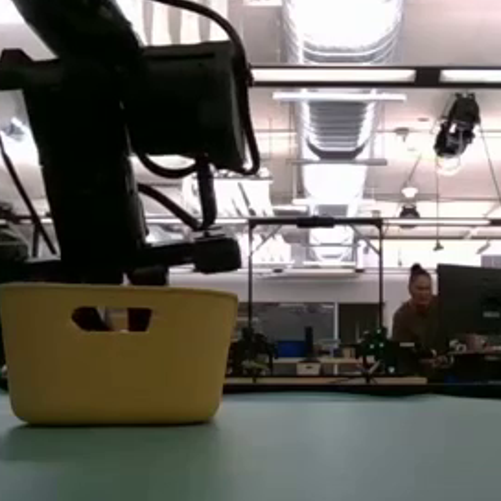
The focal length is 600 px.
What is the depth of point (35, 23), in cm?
35.7
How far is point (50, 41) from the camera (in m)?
0.369
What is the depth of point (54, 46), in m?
0.376
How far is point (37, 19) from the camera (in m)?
0.357
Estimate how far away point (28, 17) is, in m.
0.358
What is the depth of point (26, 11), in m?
0.358
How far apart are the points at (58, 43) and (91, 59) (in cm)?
2.5
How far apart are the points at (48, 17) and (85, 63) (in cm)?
3.7
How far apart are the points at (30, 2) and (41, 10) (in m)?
0.014
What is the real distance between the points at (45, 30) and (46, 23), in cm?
0.4
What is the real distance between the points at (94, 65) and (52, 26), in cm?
4.1
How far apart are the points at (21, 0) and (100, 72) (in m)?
0.062
